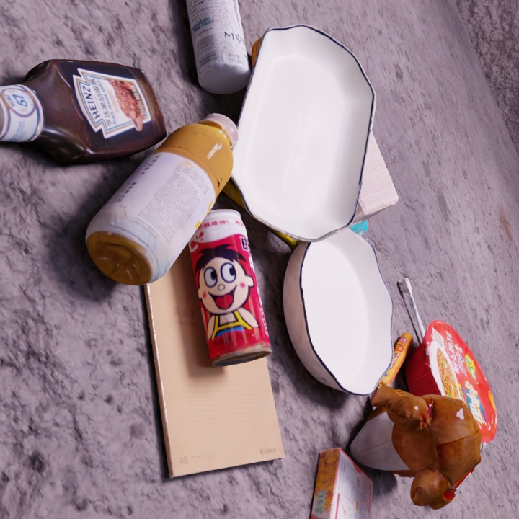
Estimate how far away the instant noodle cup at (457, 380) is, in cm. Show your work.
Edge pixels: (405, 361), (497, 425)
Actual span ≈ 16.6 cm
Span in the image = √((497 − 405)² + (425 − 361)²) = 112 px
Focal length ≈ 660 px
Depth = focal length × actual span / span in the image = 660 × 16.6 / 112 = 97.8 cm
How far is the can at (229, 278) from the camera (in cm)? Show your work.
Edge pixels: (211, 210), (242, 362)
Actual span ≈ 13.9 cm
Span in the image = √((242 − 211)² + (362 − 210)²) = 155 px
Depth = focal length × actual span / span in the image = 660 × 13.9 / 155 = 59.2 cm
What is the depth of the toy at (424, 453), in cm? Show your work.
Edge pixels: (371, 396), (472, 470)
Actual span ≈ 14.3 cm
Span in the image = √((472 − 371)² + (470 − 396)²) = 125 px
Depth = focal length × actual span / span in the image = 660 × 14.3 / 125 = 75.5 cm
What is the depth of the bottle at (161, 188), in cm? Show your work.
Edge pixels: (235, 126), (102, 273)
Actual span ≈ 16.7 cm
Span in the image = √((235 − 102)² + (273 − 126)²) = 198 px
Depth = focal length × actual span / span in the image = 660 × 16.7 / 198 = 55.7 cm
